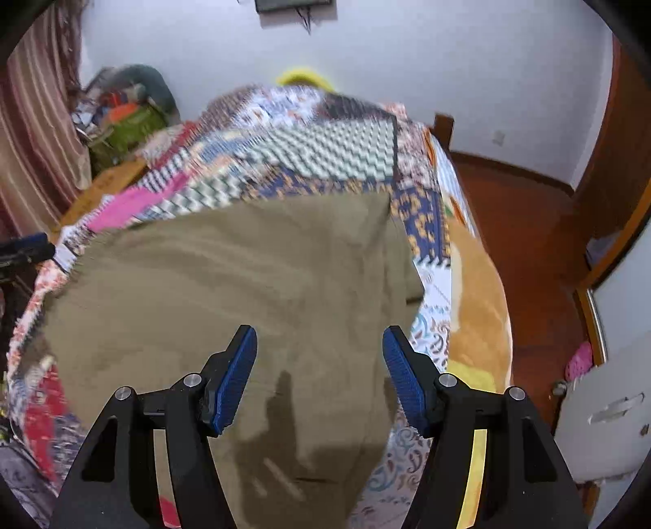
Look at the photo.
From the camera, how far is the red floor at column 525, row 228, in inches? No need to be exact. 40 in
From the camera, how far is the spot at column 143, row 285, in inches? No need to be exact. 8 in
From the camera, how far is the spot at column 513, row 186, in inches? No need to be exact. 48 in
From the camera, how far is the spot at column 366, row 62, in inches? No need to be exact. 39 in
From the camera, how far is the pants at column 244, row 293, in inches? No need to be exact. 9 in
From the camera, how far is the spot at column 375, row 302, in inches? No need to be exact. 8 in
